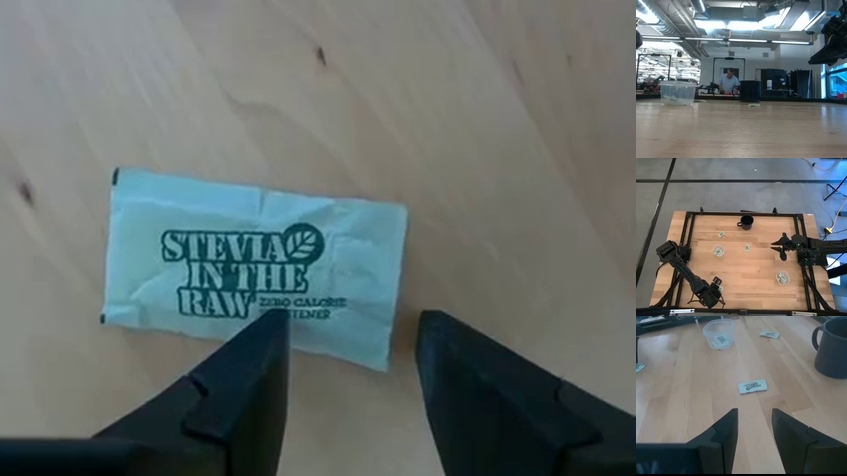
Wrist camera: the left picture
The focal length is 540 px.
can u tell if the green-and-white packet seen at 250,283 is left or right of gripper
Left
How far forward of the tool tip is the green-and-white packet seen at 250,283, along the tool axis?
0.6 cm
